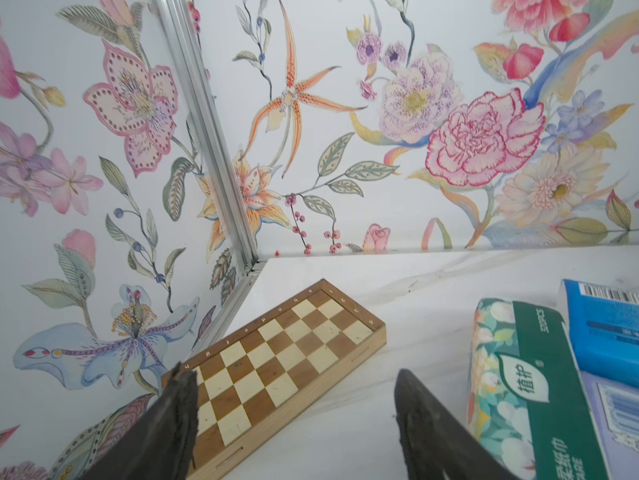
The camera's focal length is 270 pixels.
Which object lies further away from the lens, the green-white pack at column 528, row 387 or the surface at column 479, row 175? The surface at column 479, row 175
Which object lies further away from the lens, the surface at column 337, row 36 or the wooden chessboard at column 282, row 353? The surface at column 337, row 36
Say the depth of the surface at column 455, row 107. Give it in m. ~0.420 meters
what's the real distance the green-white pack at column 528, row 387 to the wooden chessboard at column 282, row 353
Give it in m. ~0.212 meters
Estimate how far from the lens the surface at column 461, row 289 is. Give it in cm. ~39.1 centimeters
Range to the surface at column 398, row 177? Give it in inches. ~18.8 inches
